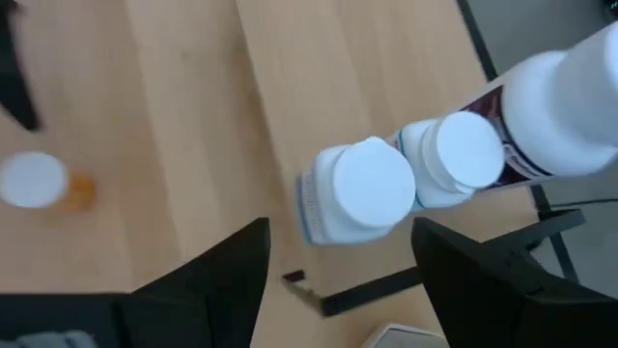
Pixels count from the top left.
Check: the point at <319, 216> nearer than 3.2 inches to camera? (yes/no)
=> No
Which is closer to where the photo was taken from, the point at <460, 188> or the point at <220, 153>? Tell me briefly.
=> Looks like the point at <460, 188>.
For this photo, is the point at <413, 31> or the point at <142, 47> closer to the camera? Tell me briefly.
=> The point at <413, 31>, I think.
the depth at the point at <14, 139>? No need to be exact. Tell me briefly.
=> I'd estimate 12 inches.
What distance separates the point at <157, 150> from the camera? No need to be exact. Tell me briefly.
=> Its depth is about 13 inches.
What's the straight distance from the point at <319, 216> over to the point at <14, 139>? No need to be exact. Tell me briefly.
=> Roughly 13 inches.
